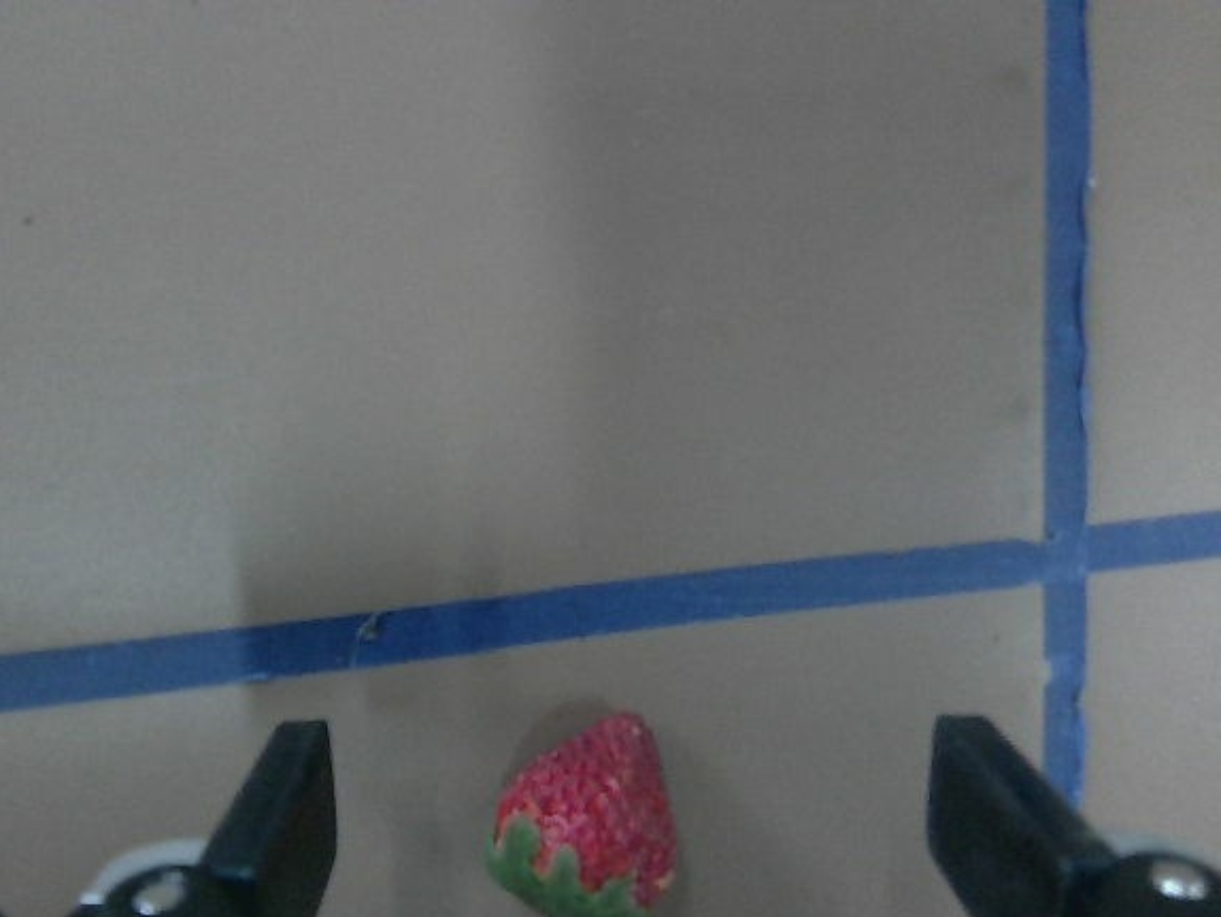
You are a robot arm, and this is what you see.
1. gripper aperture needed for the small red strawberry?
3.3 cm
2. What's the camera depth reading for the small red strawberry?
16.1 cm
